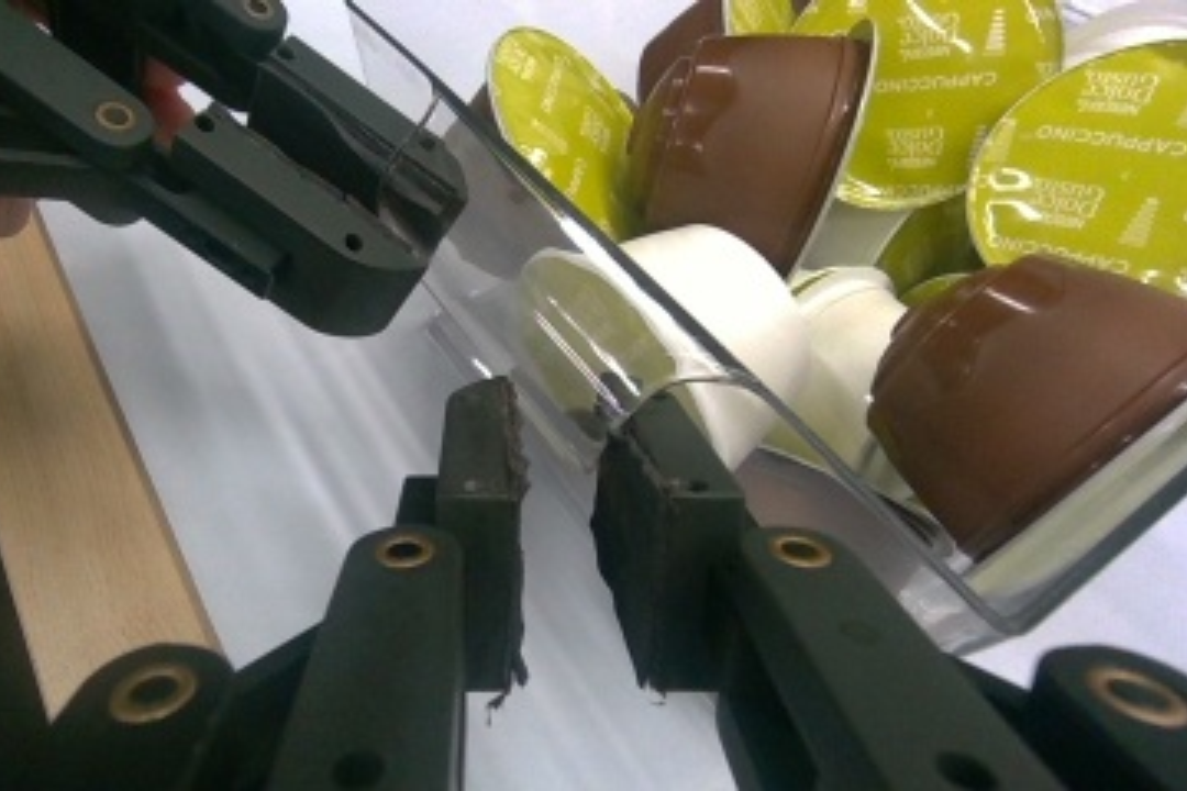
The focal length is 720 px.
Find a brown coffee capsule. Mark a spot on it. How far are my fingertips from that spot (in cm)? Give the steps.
Where the fingertips would meet: pixel (549, 449), depth ≈ 11.2 cm
Brown coffee capsule: pixel (1036, 370), depth ≈ 9.5 cm
Ahead = object depth - fingertip depth = 9.5 - 11.2 = -1.7 cm
Right of the fingertips ≈ 6.4 cm
Down from the fingertips ≈ -1.2 cm
Total distance = sqrt(ahead^2 + right^2 + down^2) = sqrt((-1.7)^2 + 6.4^2 + (-1.2)^2) = 6.7 cm
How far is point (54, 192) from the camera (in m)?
0.10
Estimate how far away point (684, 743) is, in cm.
15.2
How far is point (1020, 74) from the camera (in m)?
0.14
